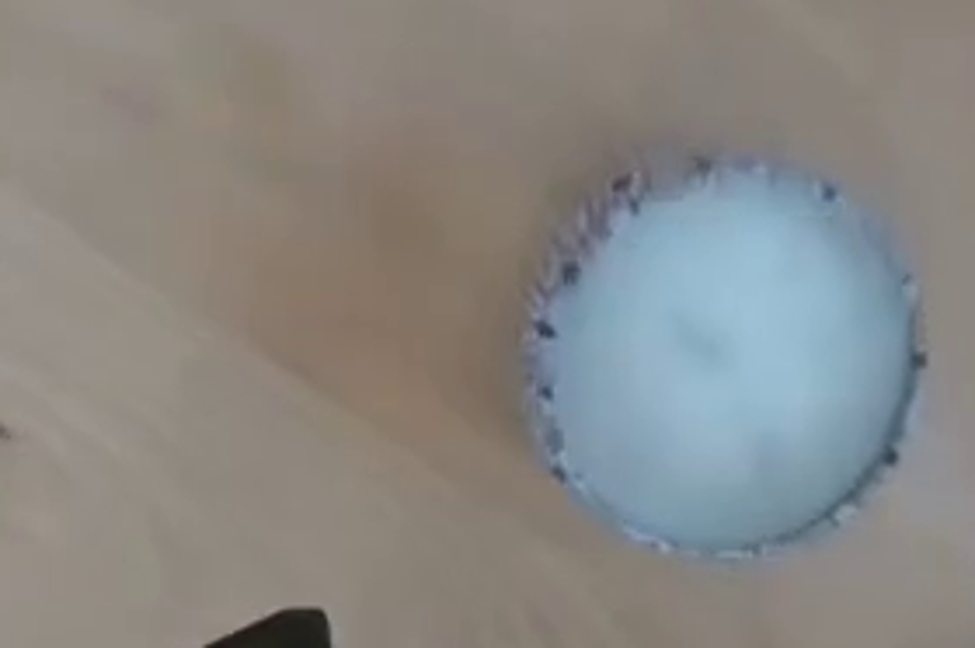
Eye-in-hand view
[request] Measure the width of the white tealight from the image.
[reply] 6.0 cm
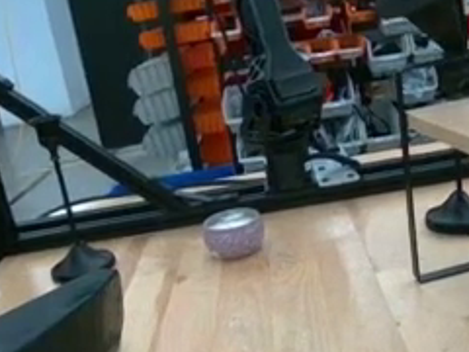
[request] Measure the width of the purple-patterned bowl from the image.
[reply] 5.9 cm
